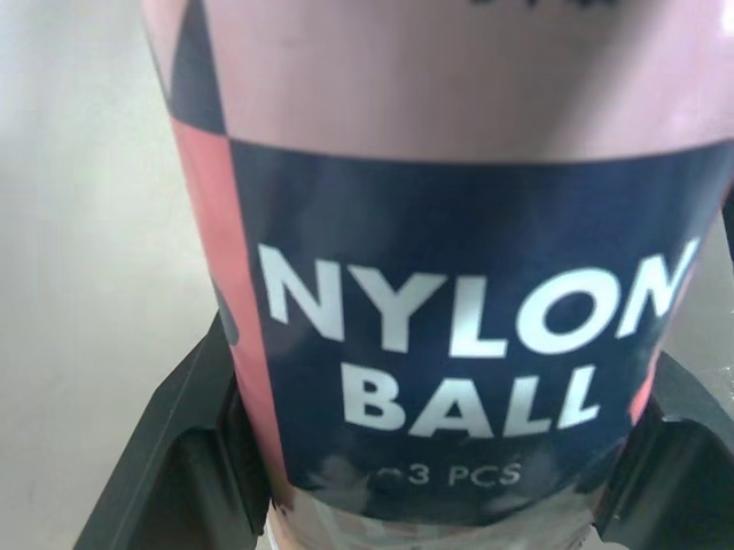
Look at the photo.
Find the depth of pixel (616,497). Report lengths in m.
0.064
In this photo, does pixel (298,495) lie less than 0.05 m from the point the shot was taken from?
No.
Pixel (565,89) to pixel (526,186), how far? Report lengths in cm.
0.8
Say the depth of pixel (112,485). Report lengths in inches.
2.1
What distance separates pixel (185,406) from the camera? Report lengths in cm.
5.8
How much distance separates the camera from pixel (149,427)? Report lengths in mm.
57
